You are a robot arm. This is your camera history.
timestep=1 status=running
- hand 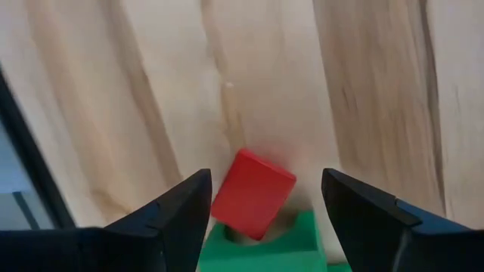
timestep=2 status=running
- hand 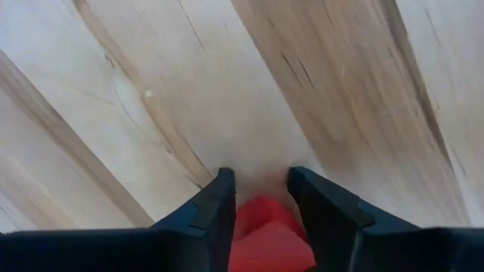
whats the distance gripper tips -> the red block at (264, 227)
0.024 metres
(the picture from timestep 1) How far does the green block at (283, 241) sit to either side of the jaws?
Right 0.008 metres
